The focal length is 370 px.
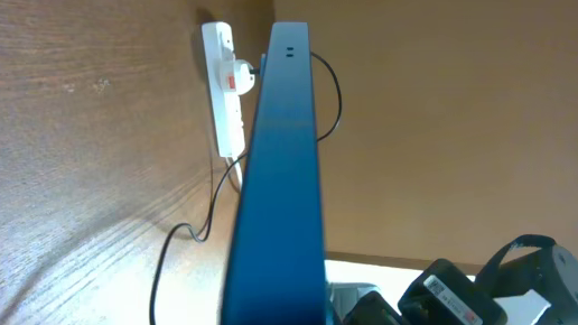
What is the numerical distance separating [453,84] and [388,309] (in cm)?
73.0

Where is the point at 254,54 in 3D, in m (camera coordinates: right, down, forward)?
(-0.070, -0.222, 0.756)

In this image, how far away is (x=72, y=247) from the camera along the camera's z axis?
0.312m

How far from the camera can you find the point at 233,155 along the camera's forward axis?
600mm

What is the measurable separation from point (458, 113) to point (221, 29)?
1.913 ft

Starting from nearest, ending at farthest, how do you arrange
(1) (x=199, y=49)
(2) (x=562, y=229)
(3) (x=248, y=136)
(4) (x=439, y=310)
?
(4) (x=439, y=310) → (1) (x=199, y=49) → (3) (x=248, y=136) → (2) (x=562, y=229)

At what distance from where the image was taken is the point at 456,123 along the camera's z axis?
847 millimetres

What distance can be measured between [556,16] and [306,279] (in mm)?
948

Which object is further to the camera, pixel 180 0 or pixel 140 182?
pixel 180 0

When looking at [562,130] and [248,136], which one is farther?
[562,130]

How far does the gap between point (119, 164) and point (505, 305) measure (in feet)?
1.138

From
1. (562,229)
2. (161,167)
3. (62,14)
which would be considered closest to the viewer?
(62,14)

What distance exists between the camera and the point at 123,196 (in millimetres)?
376

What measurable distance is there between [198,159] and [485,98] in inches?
26.09

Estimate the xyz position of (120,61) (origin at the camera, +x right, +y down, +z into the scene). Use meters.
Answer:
(-0.172, -0.103, 0.375)

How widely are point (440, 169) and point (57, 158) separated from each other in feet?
2.651

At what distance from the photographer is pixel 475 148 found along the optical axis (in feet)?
2.790

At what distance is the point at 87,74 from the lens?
1.093ft

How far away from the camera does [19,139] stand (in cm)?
27.0

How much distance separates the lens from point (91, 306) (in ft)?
1.084

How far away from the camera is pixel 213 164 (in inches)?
22.41

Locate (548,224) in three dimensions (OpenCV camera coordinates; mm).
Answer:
(626, 150, 855)

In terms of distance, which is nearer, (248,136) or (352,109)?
(248,136)
